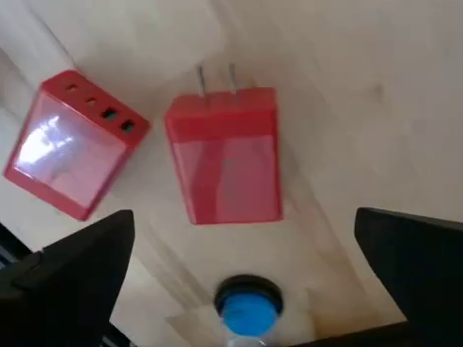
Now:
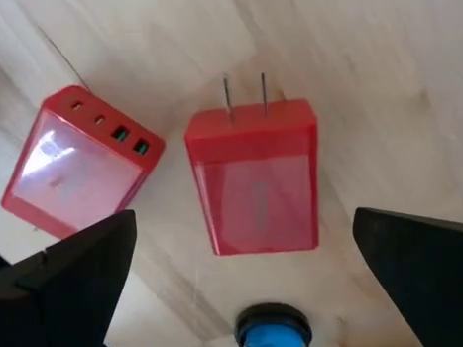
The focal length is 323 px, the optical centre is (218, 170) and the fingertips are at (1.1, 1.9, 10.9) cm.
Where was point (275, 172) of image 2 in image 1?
[243, 151]
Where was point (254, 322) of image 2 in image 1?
[231, 292]
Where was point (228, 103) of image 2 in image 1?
[203, 89]
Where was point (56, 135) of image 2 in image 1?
[52, 114]
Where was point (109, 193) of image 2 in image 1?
[99, 167]
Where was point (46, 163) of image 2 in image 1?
[43, 139]
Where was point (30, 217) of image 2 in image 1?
[29, 187]
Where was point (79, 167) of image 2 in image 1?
[73, 143]
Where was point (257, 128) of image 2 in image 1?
[226, 111]
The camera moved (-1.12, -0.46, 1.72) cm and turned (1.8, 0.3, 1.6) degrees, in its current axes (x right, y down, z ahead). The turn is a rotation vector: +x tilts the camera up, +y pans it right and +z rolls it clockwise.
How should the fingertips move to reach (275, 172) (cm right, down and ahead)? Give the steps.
In image 1: (243, 151)
Lens distortion: small
Corrected for the turn = (243, 151) rotated by (-1.8, -0.3, -1.6) degrees = (241, 161)
Disparity in x = 241 − 275 = -34 px
Pixels from centre = 241 − 218 = 23 px
Depth = (focal length × move right − pixels from centre × move ahead) / disparity = (323 × (-1.12) − 23 × 1.72) / (-34) = (-361.76 − 39.56) / (-34) = -401.32 / (-34) = 11.8 cm
Right of the camera = (x − centre x) × depth / focal length = (275 − 218) × 11.8 / 323 = 2.1 cm
Down from the camera = (y − centre y) × depth / focal length = (172 − 170) × 11.8 / 323 = 0.1 cm
Offset = (right, down, depth) − fingertips = (2.1, 0.1, 11.8) − (1.1, 1.9, 10.9) = (1.0, -1.8, 0.9) cm
Between the fingers? maybe
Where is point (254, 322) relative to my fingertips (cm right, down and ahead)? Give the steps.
In image 1: (231, 292)
Lens distortion: small
Corrected for the turn = (231, 292) rotated by (-1.8, -0.3, -1.6) degrees = (233, 303)
Disparity in x = 233 − 254 = -21 px
Pixels from centre = 233 − 218 = 15 px
Depth = (focal length × move right − pixels from centre × move ahead) / disparity = (323 × (-1.12) − 15 × 1.72) / (-21) = (-361.76 − 25.8) / (-21) = -387.56 / (-21) = 18.5 cm
Right of the camera = (x − centre x) × depth / focal length = (254 − 218) × 18.5 / 323 = 2.1 cm
Down from the camera = (y − centre y) × depth / focal length = (322 − 170) × 18.5 / 323 = 8.7 cm
Offset = (right, down, depth) − fingertips = (2.1, 8.7, 18.5) − (1.1, 1.9, 10.9) = (1.0, 6.8, 7.6) cm
Between the fingers? no
